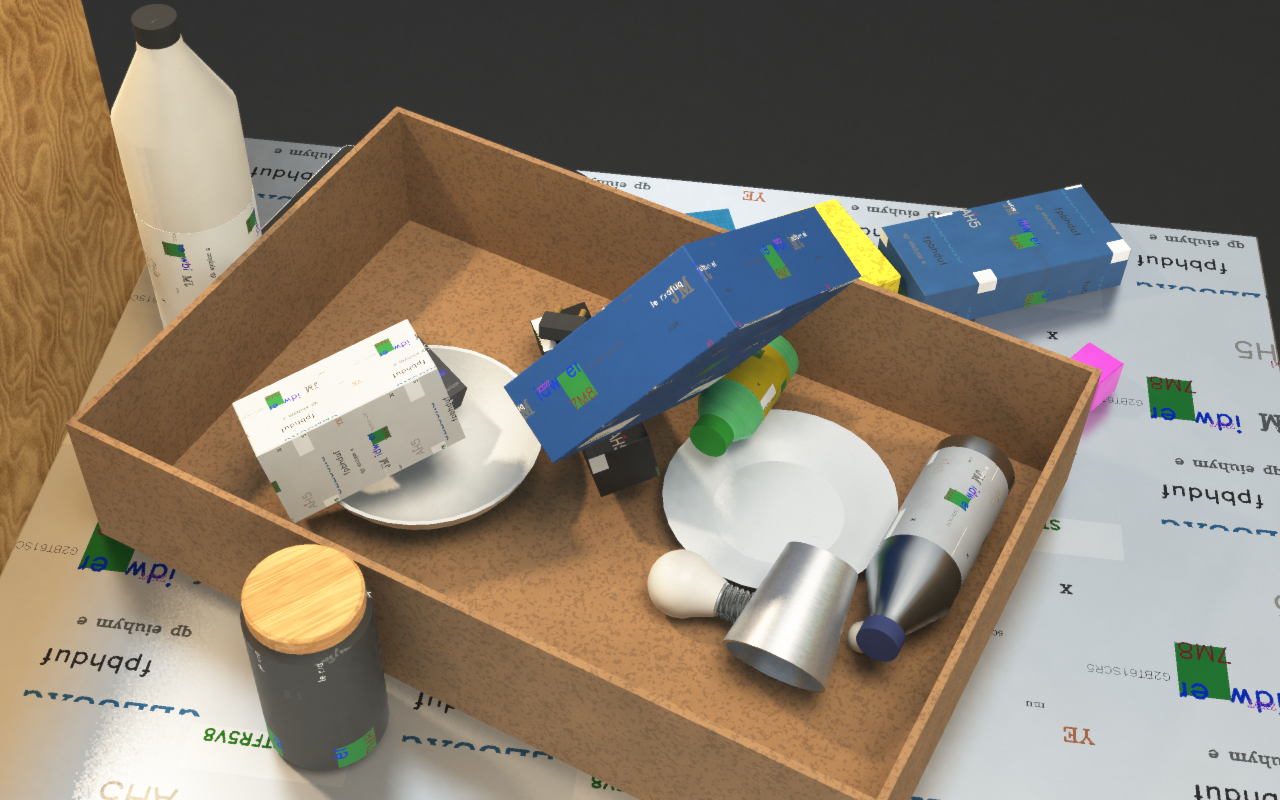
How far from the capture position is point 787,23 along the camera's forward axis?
3.115 meters

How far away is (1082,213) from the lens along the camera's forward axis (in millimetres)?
1460

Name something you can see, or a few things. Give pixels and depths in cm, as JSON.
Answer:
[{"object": "jar", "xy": [315, 656], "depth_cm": 103.6}]

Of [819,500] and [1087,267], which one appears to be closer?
[819,500]

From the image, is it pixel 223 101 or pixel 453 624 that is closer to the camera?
pixel 453 624

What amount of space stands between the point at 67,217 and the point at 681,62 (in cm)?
167.9

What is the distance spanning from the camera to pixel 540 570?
1.241m

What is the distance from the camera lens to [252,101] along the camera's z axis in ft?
9.602

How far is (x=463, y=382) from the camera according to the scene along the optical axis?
133.2cm

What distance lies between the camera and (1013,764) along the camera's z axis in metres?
1.146

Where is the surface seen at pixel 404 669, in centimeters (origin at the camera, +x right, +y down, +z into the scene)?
(-15.9, 18.2, 116.4)

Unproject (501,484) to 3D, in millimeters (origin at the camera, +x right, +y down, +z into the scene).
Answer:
(-102, 62, 1275)

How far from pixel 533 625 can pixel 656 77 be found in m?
1.931

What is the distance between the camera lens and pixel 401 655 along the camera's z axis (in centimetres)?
115.2

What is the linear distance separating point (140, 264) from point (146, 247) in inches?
17.18

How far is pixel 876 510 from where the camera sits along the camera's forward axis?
1.267 m

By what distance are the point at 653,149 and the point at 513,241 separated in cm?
145.6

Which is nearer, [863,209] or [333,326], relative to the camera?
[333,326]
